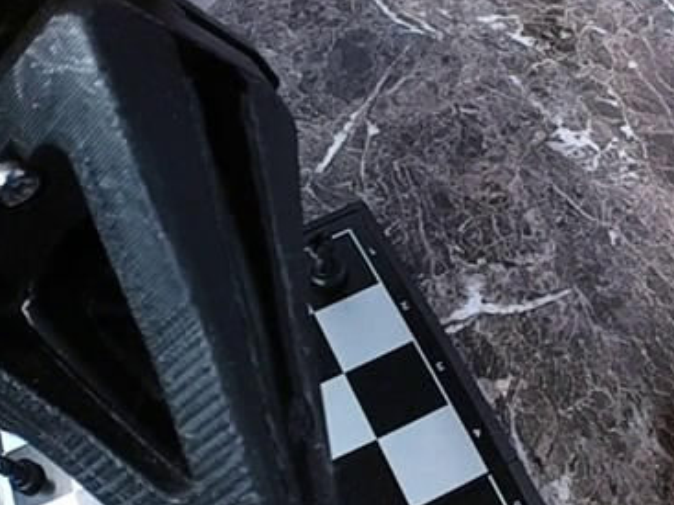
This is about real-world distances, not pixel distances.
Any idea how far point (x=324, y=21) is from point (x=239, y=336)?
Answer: 37.4 cm.
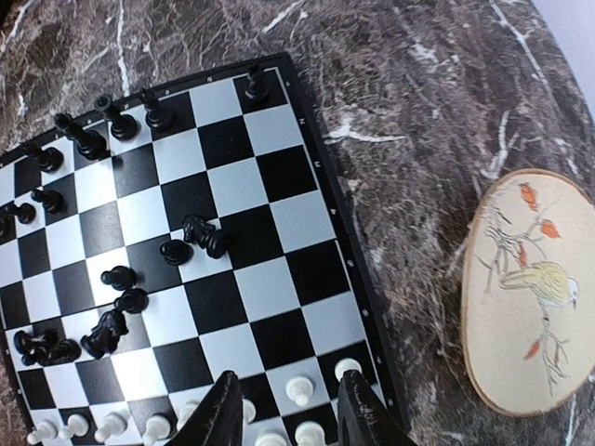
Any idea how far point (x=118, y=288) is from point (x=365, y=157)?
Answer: 18.5 cm.
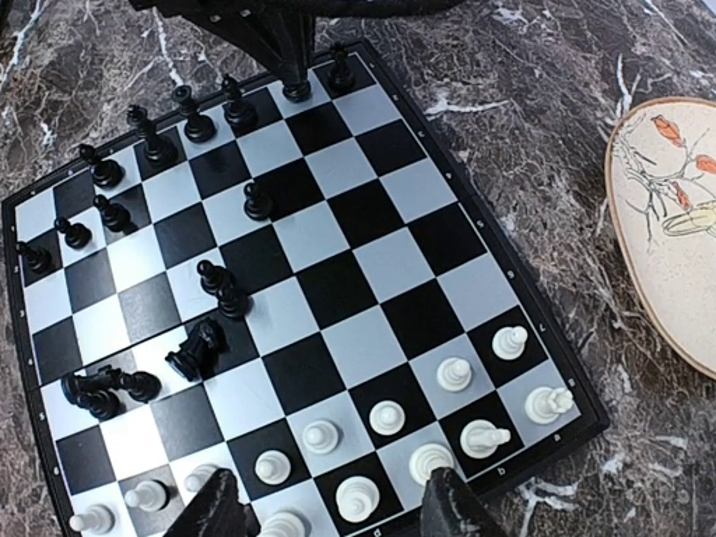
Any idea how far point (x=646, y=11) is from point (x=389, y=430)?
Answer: 41.1 cm.
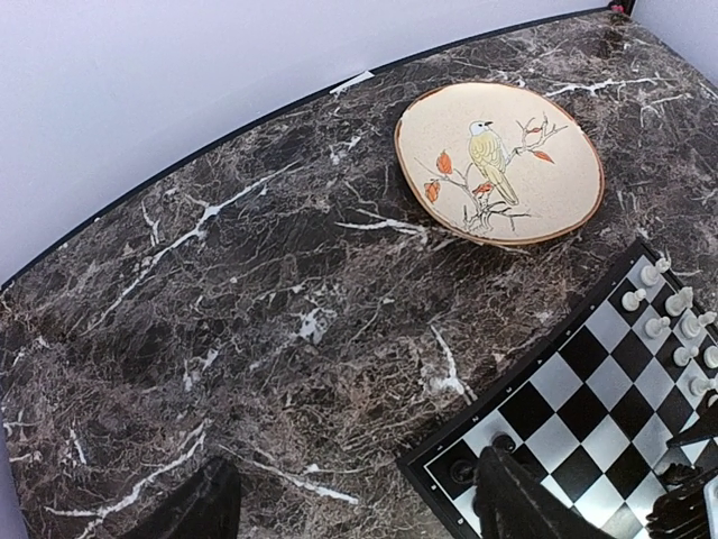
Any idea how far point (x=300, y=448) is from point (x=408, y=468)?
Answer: 8.3 cm.
